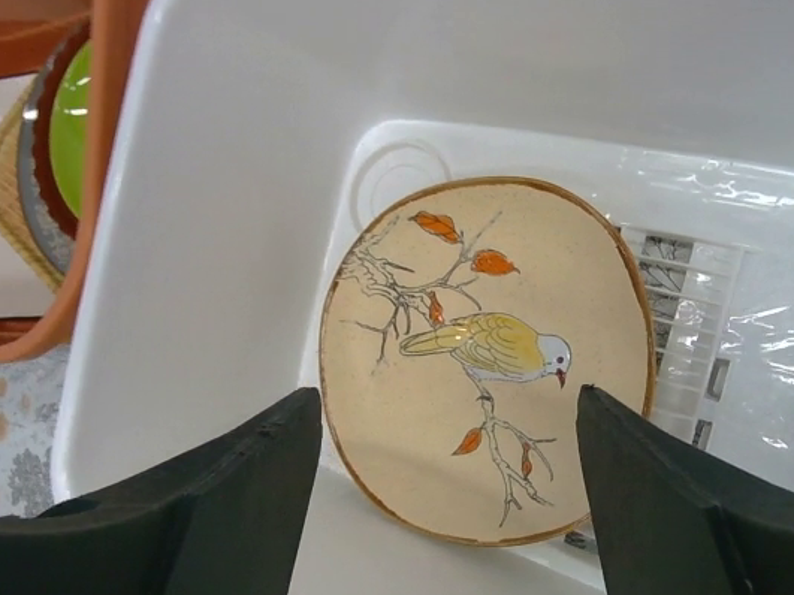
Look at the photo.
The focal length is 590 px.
### 28 cm forward along the gripper axis — would that still leave it short of the tan bird plate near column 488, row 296?
[a] No [b] Yes
[a]

### can u tell if the tan bird plate is left or right of gripper
[a] right [b] left
[a]

